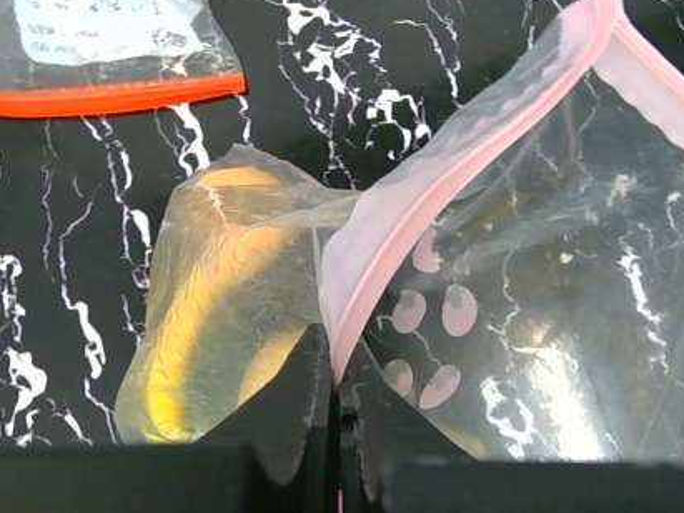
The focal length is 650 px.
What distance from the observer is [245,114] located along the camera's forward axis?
1.413 ft

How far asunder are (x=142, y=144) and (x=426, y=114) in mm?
192

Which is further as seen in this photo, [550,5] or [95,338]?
[95,338]

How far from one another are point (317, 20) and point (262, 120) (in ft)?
0.247

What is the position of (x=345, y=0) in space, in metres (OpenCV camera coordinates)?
(0.002, -0.168, 0.426)

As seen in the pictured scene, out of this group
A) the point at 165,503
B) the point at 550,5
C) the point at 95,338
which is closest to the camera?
the point at 165,503

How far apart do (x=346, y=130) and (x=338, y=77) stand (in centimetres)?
3.6

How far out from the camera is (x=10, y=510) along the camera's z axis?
3.3cm

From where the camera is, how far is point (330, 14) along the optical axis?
427mm

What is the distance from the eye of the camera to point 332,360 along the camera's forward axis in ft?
0.404

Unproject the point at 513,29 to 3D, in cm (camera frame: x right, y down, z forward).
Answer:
(10.7, -14.2, 40.6)

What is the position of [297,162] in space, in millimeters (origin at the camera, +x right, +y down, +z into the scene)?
(-29, -61, 421)

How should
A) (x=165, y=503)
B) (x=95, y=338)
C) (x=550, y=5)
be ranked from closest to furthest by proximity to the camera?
1. (x=165, y=503)
2. (x=550, y=5)
3. (x=95, y=338)

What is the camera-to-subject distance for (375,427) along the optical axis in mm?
91

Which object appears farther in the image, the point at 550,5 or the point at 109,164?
the point at 109,164

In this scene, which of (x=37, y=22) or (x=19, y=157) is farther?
(x=19, y=157)

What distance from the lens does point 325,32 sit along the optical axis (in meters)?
0.427

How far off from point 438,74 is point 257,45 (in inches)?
4.82

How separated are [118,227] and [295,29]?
177 mm

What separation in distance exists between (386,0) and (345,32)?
0.034m

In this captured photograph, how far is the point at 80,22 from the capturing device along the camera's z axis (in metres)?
0.425

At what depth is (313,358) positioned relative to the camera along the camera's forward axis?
124 mm

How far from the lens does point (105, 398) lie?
429mm
